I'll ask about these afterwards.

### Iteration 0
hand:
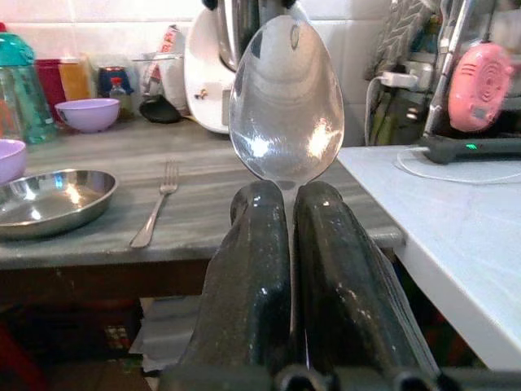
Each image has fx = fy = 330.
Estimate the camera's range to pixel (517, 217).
36.3 centimeters.
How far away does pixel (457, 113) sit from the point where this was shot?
54.7 centimeters.
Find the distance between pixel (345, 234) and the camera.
6.7 centimeters.

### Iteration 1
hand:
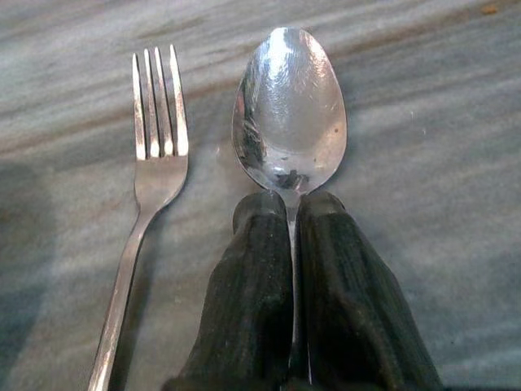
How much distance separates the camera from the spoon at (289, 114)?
11.3 centimeters.
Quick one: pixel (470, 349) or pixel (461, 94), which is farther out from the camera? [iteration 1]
Pixel (461, 94).
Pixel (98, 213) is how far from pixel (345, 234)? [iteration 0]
36.0 centimeters.
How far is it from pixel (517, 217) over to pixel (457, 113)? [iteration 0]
24.8 centimeters.
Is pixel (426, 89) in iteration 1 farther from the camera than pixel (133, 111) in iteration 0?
No.
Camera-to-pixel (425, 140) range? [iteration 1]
10.5 centimeters.
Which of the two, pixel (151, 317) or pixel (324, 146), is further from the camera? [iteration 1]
Pixel (324, 146).
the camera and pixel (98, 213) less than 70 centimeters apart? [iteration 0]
Yes.
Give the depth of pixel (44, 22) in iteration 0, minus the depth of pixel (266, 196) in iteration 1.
72.4 centimeters.
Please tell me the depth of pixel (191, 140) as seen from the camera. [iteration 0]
66.9 centimeters.
